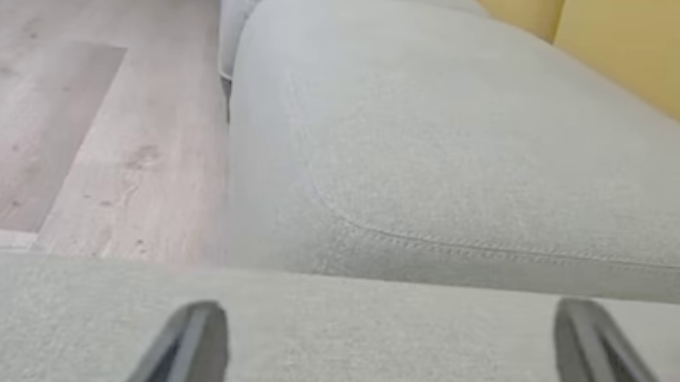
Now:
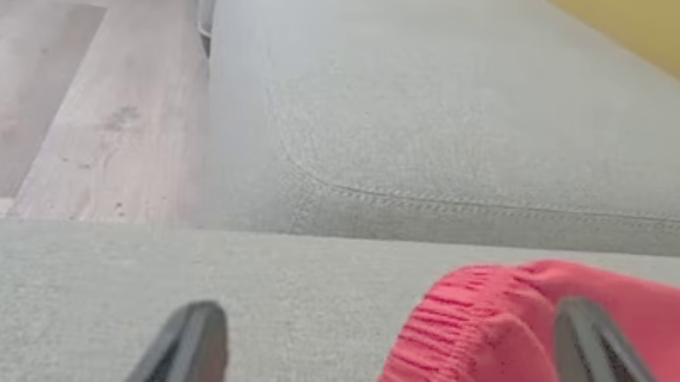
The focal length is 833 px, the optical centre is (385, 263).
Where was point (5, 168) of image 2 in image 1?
[29, 203]
